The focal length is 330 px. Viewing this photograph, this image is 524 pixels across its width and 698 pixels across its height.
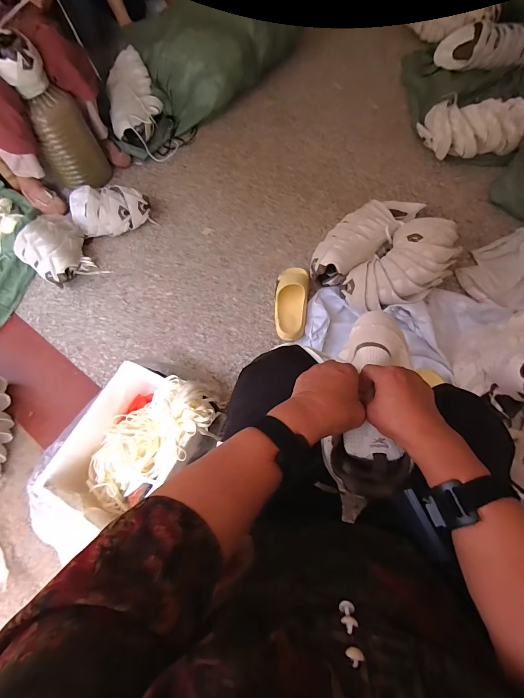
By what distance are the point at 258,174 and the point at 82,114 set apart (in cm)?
63.3

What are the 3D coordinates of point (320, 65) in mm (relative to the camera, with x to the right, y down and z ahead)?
(278, -1361, 1572)

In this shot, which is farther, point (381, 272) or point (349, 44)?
point (349, 44)

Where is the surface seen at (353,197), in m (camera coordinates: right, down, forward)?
(0.335, -0.556, 1.201)

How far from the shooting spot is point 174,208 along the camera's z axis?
1.22m

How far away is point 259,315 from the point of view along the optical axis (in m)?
1.02

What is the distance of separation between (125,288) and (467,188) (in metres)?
1.24

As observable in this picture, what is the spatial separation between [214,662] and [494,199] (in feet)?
4.61

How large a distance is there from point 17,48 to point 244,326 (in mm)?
977

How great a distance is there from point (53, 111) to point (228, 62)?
0.70m

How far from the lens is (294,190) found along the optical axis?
4.013 ft

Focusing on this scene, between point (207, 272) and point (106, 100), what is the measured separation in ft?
2.85

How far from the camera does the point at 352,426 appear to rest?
0.36 m

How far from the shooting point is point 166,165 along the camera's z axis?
1338mm

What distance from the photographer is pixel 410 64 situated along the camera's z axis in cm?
141.7

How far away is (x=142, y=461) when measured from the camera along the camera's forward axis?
0.73m

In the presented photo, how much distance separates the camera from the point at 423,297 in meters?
0.92

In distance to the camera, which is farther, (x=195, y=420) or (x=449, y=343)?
(x=449, y=343)

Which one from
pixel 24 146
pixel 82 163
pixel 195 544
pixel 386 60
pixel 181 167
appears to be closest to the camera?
pixel 195 544

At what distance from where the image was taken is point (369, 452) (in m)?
0.39

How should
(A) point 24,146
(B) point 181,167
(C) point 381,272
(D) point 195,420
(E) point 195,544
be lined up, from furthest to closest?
(B) point 181,167 > (A) point 24,146 > (C) point 381,272 > (D) point 195,420 > (E) point 195,544

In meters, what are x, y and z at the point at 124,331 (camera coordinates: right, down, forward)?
(-0.440, -0.057, 1.051)

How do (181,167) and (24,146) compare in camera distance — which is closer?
(24,146)
